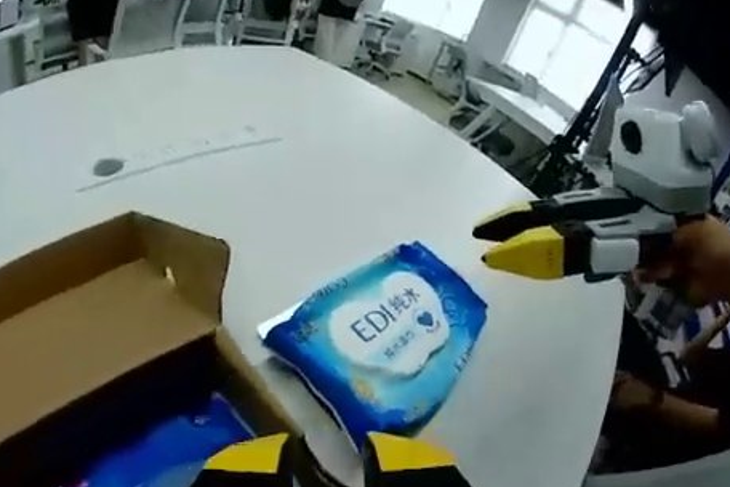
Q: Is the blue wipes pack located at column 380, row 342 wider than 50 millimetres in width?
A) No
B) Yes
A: B) Yes
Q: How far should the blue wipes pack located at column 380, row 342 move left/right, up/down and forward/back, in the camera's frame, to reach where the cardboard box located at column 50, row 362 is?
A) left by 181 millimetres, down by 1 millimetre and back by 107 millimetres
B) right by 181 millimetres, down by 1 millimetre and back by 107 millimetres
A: A) left by 181 millimetres, down by 1 millimetre and back by 107 millimetres
